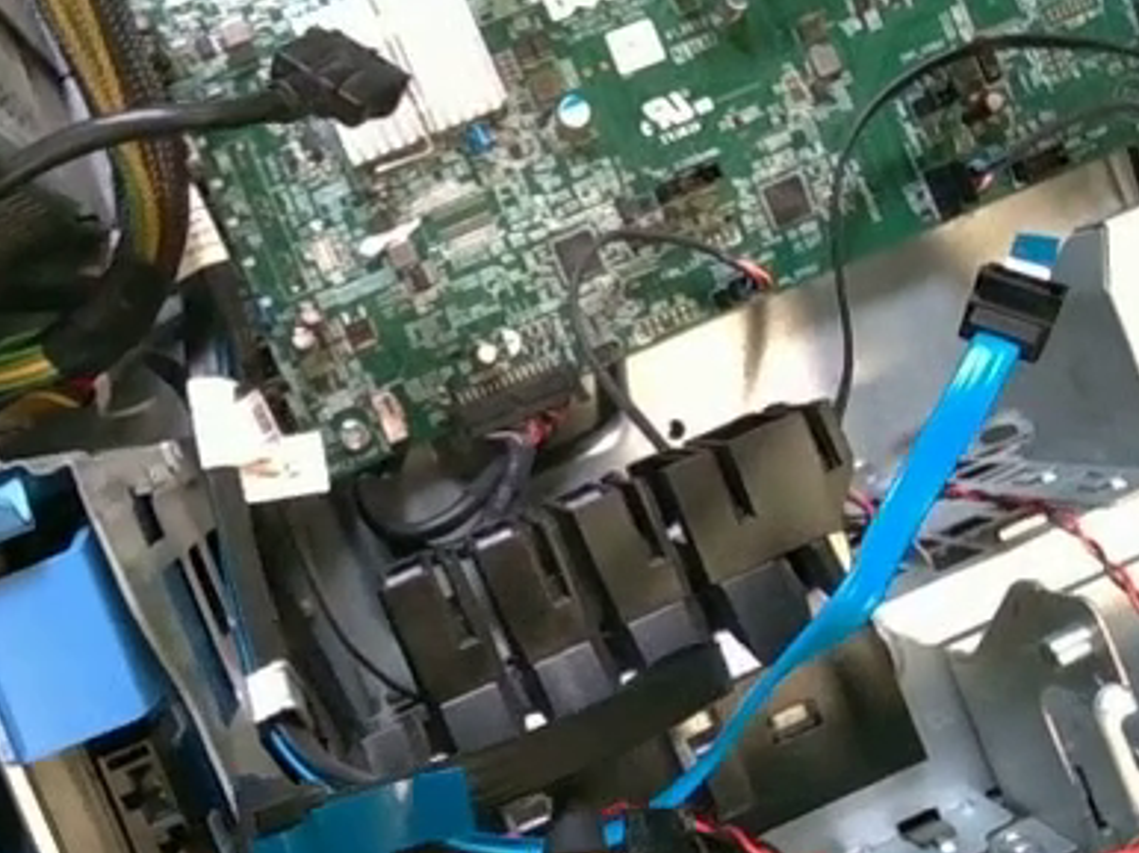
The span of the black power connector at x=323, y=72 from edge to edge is 1 inch.
